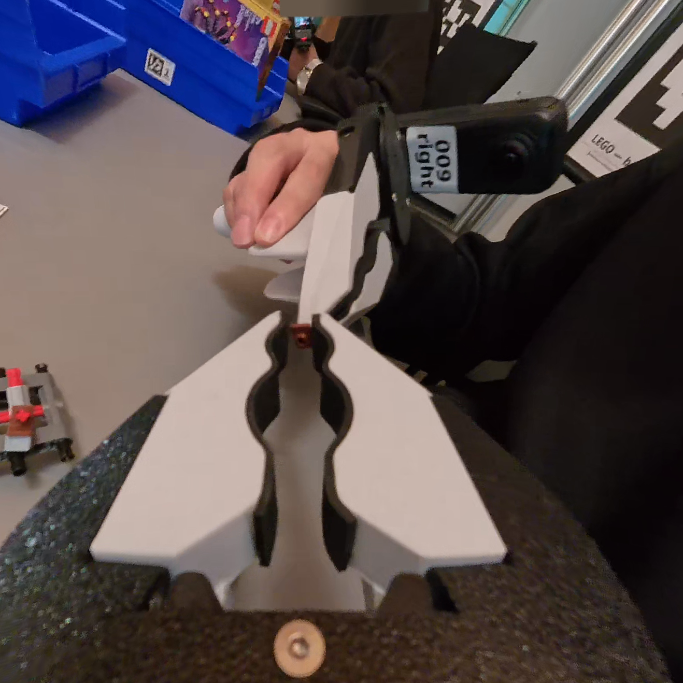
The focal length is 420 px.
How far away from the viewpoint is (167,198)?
36.7cm

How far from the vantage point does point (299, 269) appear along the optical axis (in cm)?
22.6

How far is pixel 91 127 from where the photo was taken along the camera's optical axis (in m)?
0.38

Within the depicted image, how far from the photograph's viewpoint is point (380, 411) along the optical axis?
0.306 feet

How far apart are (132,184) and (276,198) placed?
22.2cm

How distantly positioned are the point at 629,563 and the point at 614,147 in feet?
2.19

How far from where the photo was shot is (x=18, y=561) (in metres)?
0.06

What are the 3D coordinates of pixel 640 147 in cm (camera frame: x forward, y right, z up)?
(64.8, 40.9, 27.1)

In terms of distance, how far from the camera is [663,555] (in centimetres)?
19.5

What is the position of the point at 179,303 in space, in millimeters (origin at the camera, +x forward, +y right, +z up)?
(278, -115, 26)

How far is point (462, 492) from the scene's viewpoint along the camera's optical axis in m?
0.08

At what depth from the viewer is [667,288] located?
0.26m

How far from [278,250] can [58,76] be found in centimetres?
28.9

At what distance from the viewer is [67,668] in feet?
0.14

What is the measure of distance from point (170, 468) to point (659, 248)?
309 millimetres

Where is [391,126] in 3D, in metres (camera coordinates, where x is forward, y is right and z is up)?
(0.233, 0.023, 0.114)
